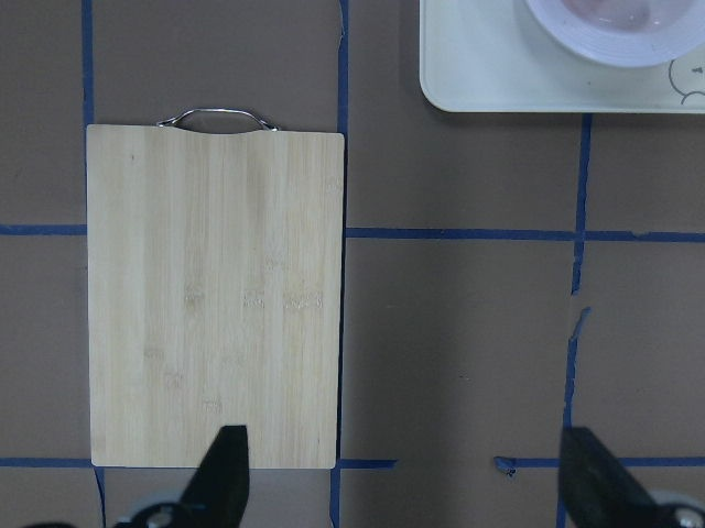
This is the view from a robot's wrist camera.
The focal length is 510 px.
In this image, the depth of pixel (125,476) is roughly 21 inches.
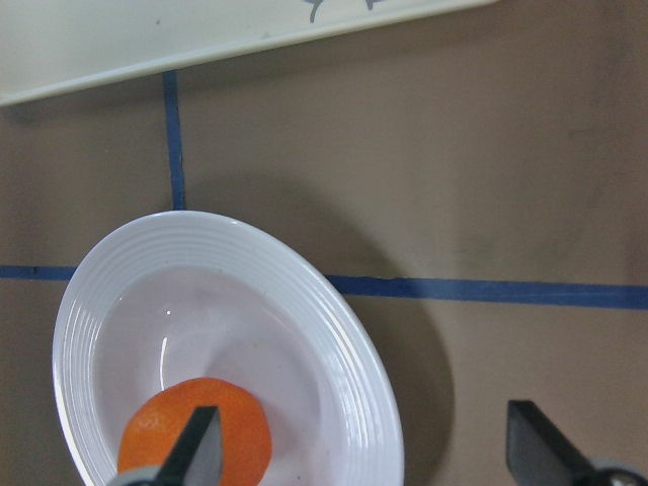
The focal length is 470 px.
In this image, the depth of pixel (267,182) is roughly 10 inches.
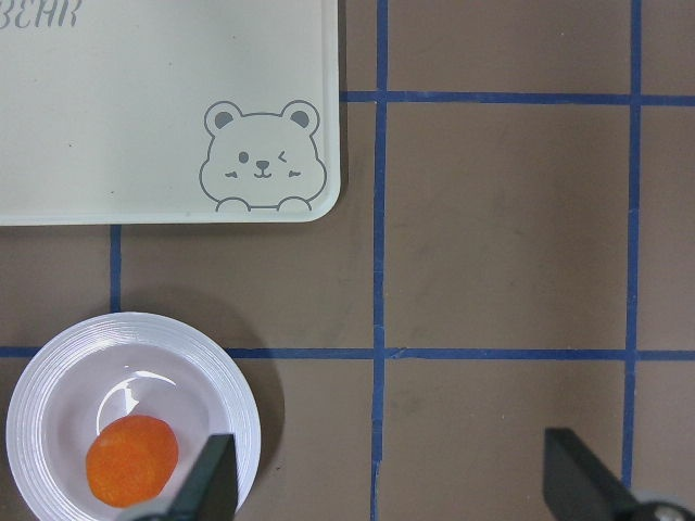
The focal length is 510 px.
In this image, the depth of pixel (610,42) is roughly 18 inches.
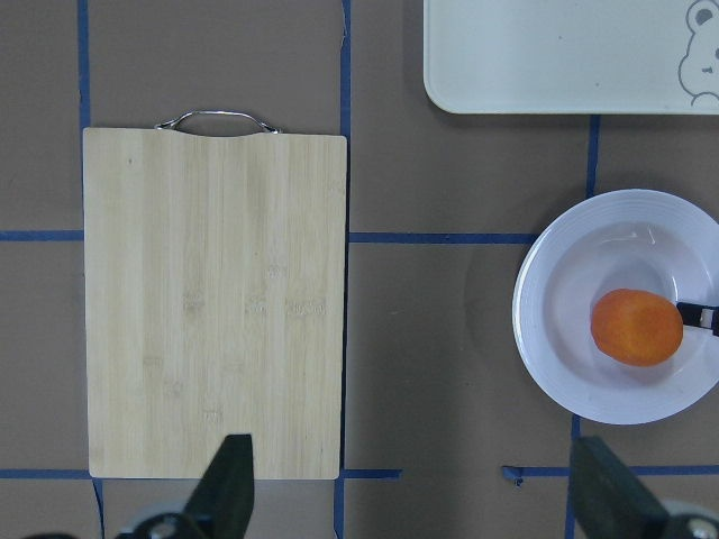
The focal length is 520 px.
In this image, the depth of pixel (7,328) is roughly 20 inches.
